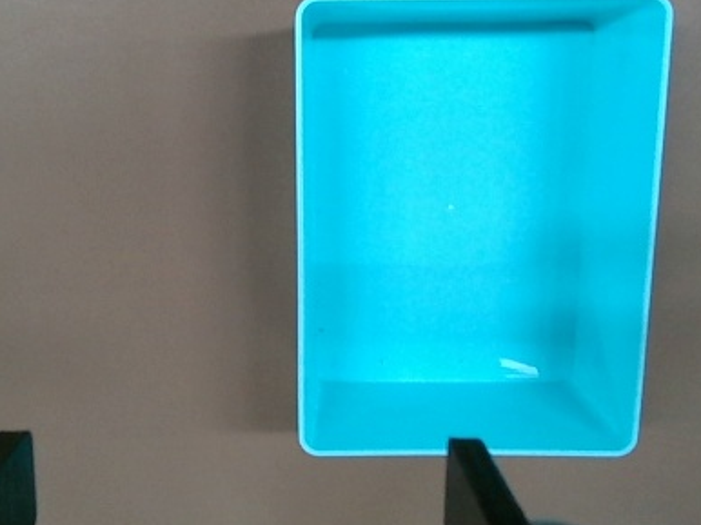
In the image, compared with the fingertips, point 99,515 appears lower.
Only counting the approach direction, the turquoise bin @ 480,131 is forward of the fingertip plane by 39.5 centimeters.
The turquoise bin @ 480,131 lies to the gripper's right.
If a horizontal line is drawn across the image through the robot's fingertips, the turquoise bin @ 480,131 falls above it.
